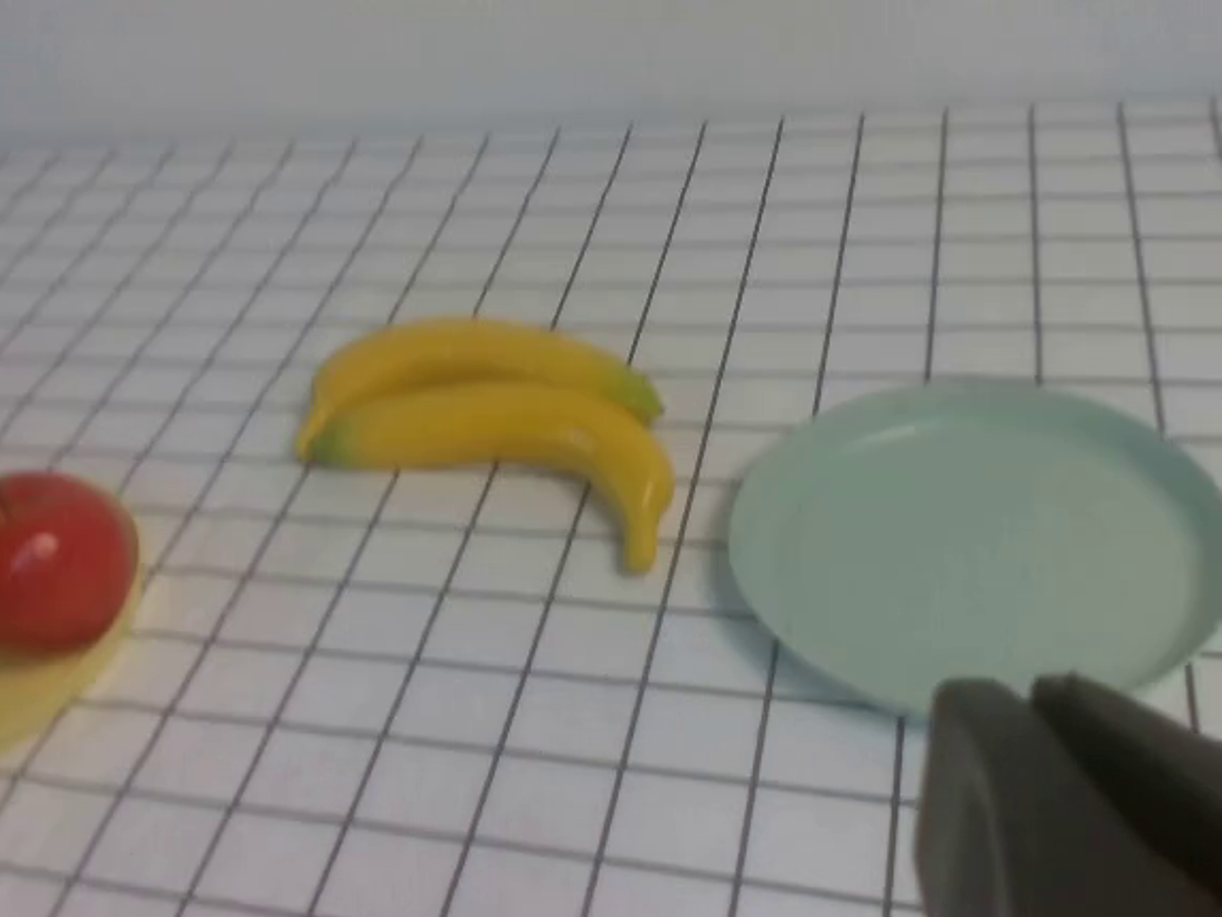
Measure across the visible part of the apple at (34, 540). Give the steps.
Actual span: about 7.4 cm
Edges: (8, 646), (51, 475)
Apparent span = sqrt((51 - 8)^2 + (646 - 475)^2) = 176 px
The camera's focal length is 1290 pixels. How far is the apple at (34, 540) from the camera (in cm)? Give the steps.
Distance = focal length * actual span / apparent span = 1290 * 7.4 / 176 = 54.2 cm
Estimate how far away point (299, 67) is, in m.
0.866
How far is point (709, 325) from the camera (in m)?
0.657
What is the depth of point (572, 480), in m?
0.585
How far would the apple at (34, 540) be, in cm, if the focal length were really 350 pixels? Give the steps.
Distance = focal length * actual span / apparent span = 350 * 7.4 / 176 = 14.7 cm
